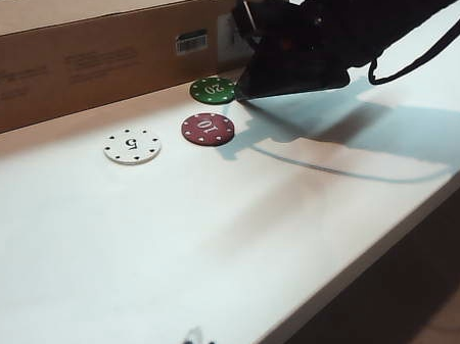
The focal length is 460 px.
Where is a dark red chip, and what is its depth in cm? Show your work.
Location: (203, 129)
Edge pixels: (182, 129), (234, 129)
Span in pixels = 234 − 182 = 52 px
Real span ≈ 3.7 cm
Distance = focal length × real span / span in pixels = 460 × 3.7 / 52 = 32.7 cm
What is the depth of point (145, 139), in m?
0.319
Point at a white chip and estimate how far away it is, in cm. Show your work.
Location: (130, 146)
Edge pixels: (103, 146), (161, 146)
Span in pixels = 161 − 103 = 58 px
Real span ≈ 3.8 cm
Distance = focal length × real span / span in pixels = 460 × 3.8 / 58 = 30.1 cm
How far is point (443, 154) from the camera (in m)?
0.324
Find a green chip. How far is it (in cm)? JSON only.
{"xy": [210, 90], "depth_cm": 37.3}
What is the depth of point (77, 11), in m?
0.319
